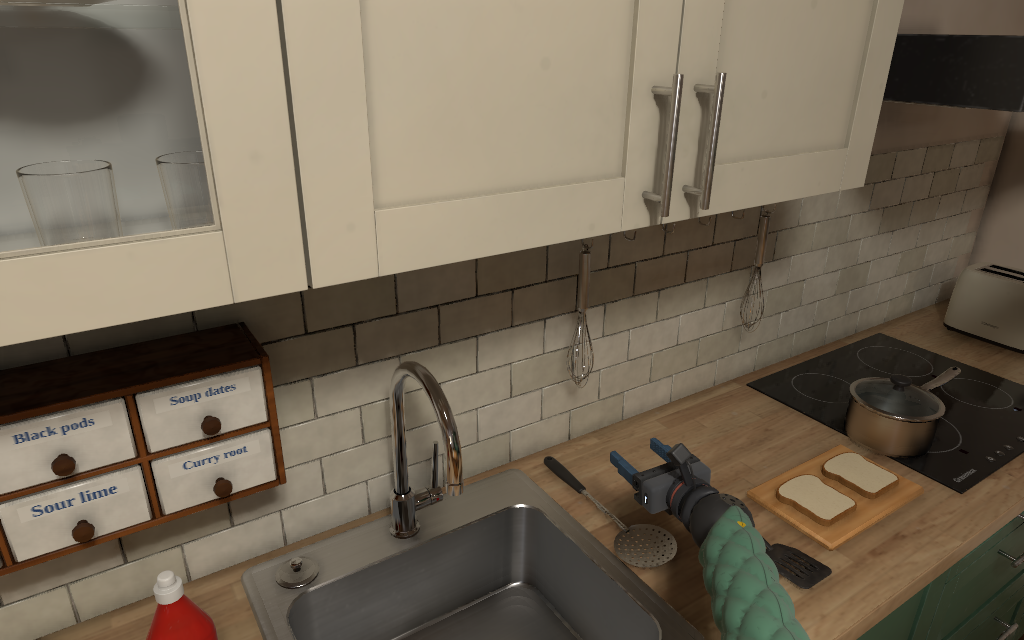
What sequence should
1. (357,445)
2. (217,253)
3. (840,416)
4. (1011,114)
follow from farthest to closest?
(1011,114), (840,416), (357,445), (217,253)

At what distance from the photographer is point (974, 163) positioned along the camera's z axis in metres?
2.03

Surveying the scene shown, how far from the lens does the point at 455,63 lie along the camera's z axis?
26.77 inches

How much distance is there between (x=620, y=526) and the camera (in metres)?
1.19

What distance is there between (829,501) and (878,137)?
3.244ft

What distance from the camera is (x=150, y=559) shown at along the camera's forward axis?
1.02 meters

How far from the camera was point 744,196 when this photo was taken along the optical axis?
0.99 m

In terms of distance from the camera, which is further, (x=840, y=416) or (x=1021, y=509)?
(x=840, y=416)

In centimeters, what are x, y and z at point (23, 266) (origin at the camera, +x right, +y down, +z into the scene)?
(-38.2, -4.2, 53.1)

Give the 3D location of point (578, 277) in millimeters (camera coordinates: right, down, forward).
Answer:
(121, -77, 1233)

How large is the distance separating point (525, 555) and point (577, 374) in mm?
357

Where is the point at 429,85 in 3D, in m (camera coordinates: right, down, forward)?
(-0.082, -0.232, 0.673)

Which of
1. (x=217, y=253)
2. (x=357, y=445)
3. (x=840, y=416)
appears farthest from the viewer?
(x=840, y=416)

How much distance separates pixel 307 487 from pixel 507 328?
1.444 feet

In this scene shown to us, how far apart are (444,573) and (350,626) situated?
0.18 m

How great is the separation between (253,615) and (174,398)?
0.40 metres

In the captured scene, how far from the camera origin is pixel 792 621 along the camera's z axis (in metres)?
0.69

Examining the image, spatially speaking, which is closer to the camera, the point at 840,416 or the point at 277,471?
the point at 277,471

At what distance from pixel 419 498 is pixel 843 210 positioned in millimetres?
1289

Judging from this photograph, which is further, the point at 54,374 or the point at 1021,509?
the point at 1021,509

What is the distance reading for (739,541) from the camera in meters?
0.83

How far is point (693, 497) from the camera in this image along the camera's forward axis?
974mm

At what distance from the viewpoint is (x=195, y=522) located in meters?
1.04
